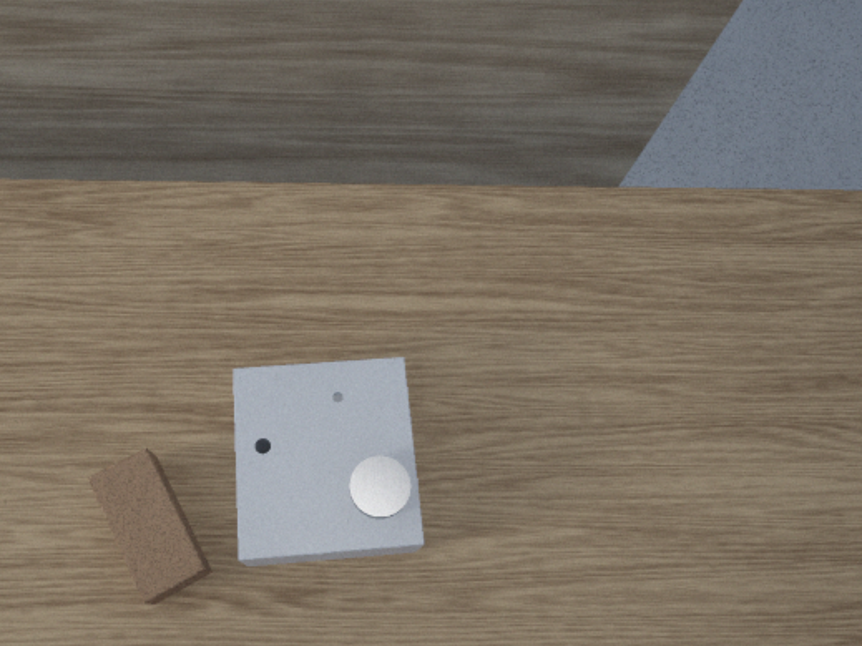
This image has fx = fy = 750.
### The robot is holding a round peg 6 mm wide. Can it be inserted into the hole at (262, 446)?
Yes.

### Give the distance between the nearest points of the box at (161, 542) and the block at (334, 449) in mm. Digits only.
21

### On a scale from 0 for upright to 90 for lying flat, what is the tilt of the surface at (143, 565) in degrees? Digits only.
90

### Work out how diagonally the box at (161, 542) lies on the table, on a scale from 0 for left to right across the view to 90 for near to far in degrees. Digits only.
59

